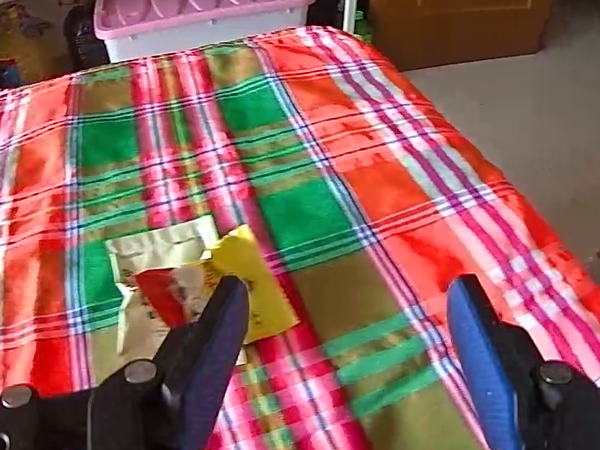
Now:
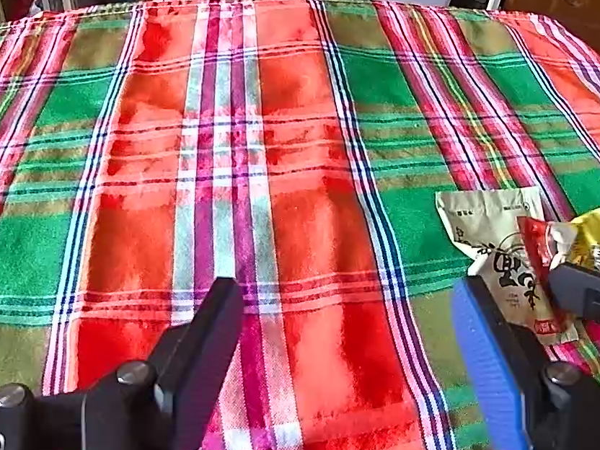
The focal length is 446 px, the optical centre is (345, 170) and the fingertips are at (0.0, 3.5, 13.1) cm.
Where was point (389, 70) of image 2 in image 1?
[122, 128]
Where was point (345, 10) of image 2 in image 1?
[102, 78]
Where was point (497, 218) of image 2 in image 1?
[167, 254]
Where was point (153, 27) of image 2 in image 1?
out of view
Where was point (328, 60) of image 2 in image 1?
[68, 133]
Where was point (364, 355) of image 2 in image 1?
[48, 378]
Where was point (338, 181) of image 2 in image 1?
[51, 241]
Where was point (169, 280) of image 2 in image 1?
out of view
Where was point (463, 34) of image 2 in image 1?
[209, 71]
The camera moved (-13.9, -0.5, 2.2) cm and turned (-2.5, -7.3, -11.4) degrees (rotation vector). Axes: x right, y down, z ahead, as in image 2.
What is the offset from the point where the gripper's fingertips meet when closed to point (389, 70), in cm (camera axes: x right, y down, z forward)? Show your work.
Match in image 1: (122, 128)
Lens distortion: too large to triangulate
Depth by eye ≈ 28.2 cm
Right of the camera ≈ 2.8 cm
Down from the camera ≈ -6.5 cm
Offset = (right, down, depth) − fingertips = (2.8, -6.5, 28.2) − (0.0, 3.5, 13.1) = (2.8, -10.0, 15.1) cm
Between the fingers? no
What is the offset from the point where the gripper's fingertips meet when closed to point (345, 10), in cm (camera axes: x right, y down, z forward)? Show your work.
Match in image 1: (102, 78)
Lens distortion: too large to triangulate
Depth by eye ≈ 32.0 cm
Right of the camera ≈ 0.0 cm
Down from the camera ≈ -12.0 cm
Offset = (right, down, depth) − fingertips = (0.0, -12.0, 32.0) − (0.0, 3.5, 13.1) = (0.0, -15.5, 18.9) cm
Between the fingers? no
